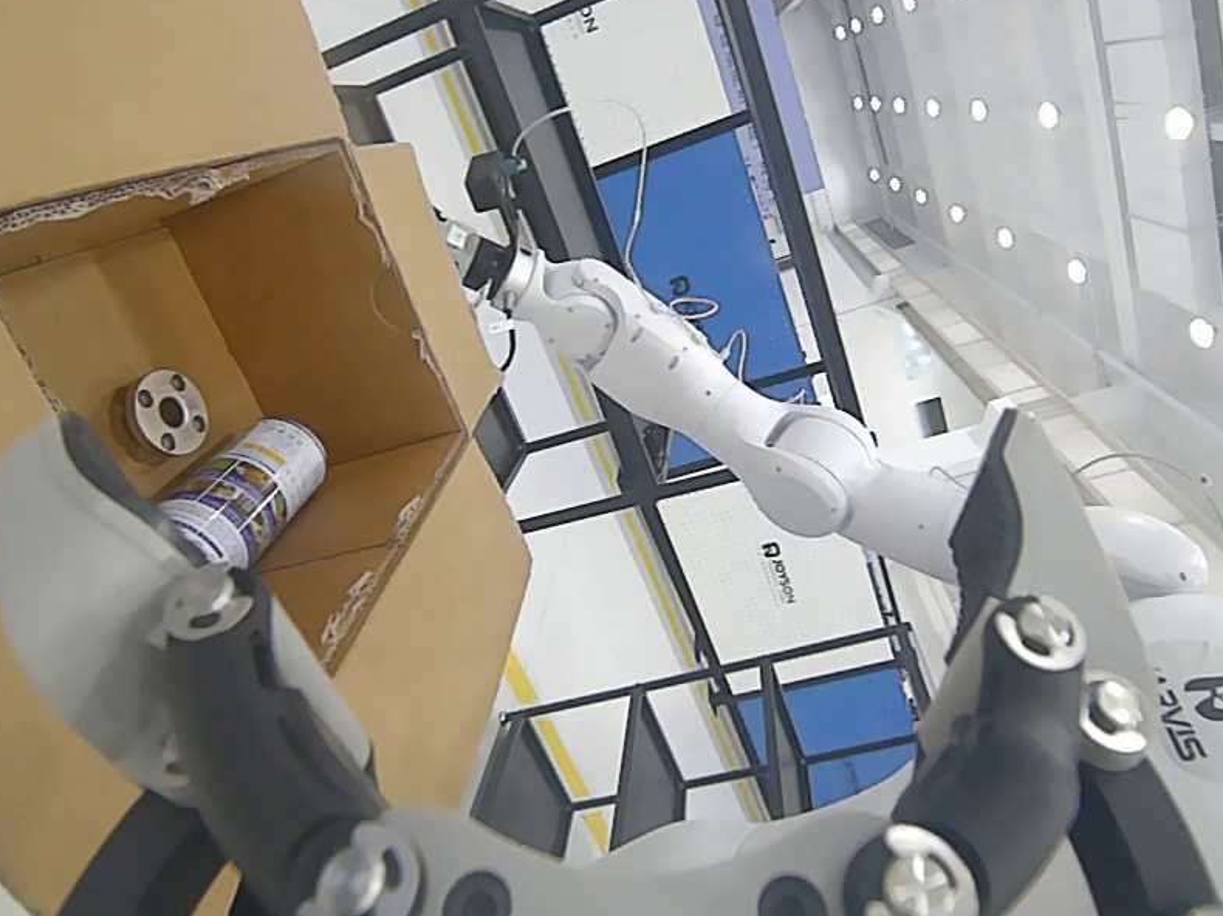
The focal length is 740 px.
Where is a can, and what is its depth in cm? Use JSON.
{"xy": [253, 485], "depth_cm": 46.0}
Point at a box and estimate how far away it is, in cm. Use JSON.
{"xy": [115, 99], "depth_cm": 29.9}
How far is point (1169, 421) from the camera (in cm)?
508.0
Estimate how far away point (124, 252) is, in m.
0.481
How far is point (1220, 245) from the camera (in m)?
4.524
